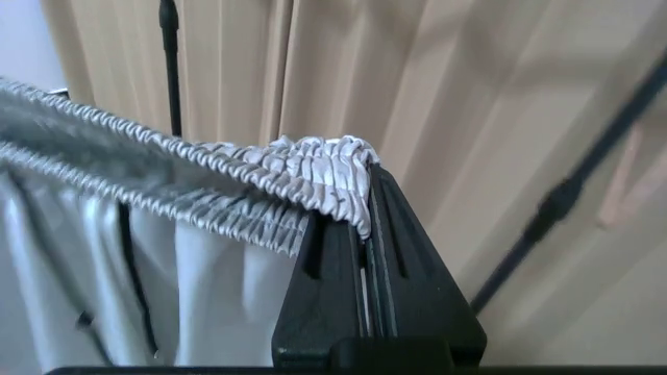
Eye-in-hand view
Point (189, 99) has a depth from the camera of 100.2 cm.
Point (331, 80) is at a depth of 73.9 cm.
From the camera's viewpoint, the closer of point (129, 20) and point (498, 231) is point (498, 231).
